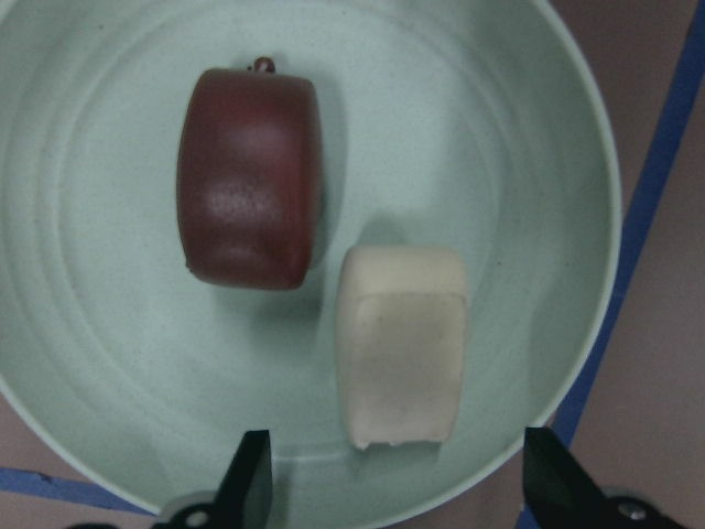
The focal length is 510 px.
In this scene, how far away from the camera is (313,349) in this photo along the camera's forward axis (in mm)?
183

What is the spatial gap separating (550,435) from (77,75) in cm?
17.3

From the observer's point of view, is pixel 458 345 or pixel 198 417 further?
pixel 198 417

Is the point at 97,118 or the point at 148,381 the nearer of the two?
the point at 97,118

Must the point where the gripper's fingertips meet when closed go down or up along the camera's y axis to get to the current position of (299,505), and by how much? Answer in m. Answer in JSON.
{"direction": "down", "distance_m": 0.027}

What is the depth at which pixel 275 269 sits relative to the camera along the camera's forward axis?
139 mm

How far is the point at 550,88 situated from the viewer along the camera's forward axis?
149mm

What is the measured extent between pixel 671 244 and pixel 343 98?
12.6 centimetres

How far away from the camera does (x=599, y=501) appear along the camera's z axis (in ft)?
0.362

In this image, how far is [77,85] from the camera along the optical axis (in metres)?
0.153

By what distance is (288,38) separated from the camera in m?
0.157

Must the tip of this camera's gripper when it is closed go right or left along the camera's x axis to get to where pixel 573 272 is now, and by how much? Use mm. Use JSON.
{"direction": "right", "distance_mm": 58}

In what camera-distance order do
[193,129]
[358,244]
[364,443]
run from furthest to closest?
[358,244] > [364,443] > [193,129]

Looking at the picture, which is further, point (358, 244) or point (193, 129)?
point (358, 244)

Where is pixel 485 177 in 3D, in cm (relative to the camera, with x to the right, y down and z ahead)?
(4.2, -2.8, 16.9)

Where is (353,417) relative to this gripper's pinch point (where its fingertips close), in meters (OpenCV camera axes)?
(-0.013, -0.014, -0.012)

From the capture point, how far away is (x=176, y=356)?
7.13 inches

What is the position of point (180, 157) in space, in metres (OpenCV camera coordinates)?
(-0.045, -0.027, 0.131)

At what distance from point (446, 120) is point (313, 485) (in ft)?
0.444

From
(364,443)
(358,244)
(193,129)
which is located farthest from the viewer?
(358,244)

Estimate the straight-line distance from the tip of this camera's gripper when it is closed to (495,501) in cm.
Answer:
7.3

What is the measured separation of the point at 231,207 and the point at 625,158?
132 millimetres

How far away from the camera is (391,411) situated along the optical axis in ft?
0.481

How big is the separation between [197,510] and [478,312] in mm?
112

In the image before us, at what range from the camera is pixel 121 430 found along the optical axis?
0.176m

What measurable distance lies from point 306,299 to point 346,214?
1.30 inches

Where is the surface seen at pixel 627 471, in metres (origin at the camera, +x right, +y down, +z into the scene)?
(0.108, 0.083, 0.204)
